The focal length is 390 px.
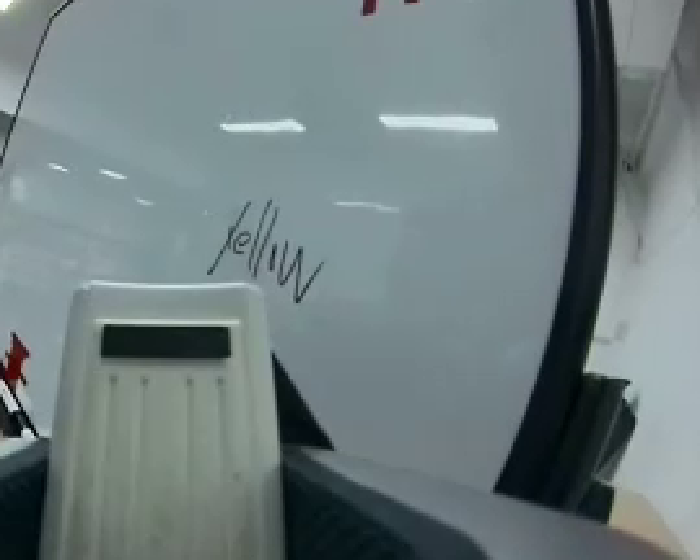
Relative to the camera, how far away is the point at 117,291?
0.085m

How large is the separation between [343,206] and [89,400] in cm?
23.1

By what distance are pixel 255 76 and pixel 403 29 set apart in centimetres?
14.5

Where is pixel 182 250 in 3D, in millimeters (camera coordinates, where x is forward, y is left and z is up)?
(345, 153, 27)

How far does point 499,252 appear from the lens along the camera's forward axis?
9.29 inches

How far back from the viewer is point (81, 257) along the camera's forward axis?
44.0 centimetres

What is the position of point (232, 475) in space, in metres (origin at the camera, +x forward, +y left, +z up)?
(0.078, 0.022, -0.042)

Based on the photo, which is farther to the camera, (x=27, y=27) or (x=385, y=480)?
(x=27, y=27)

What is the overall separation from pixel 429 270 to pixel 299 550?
19.1cm

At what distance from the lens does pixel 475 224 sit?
0.799 feet

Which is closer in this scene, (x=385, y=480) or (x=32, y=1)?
(x=385, y=480)

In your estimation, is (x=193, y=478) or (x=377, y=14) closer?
(x=193, y=478)

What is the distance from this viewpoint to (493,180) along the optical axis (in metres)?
0.243

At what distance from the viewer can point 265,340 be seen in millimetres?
97

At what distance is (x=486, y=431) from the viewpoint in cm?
22.0

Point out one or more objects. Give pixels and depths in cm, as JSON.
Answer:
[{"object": "scribble", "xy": [268, 250], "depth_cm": 30.3}, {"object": "grey eraser", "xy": [162, 512], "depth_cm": 6.8}]

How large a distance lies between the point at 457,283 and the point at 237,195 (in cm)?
19.2

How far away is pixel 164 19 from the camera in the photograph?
45.4 cm
